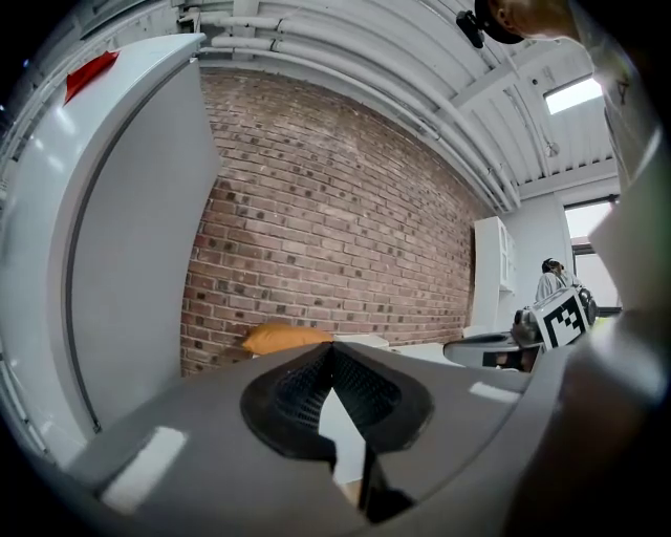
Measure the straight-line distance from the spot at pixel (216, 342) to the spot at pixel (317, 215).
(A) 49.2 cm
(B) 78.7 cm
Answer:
B
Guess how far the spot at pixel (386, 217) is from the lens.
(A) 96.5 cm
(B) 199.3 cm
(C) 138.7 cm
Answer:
A
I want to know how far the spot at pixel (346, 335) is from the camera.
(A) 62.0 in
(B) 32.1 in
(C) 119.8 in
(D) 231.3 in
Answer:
B
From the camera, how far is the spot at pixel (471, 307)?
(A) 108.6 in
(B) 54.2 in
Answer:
B
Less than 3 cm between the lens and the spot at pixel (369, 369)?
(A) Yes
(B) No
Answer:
B
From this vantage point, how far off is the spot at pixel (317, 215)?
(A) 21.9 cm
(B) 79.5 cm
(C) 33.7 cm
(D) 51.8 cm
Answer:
B
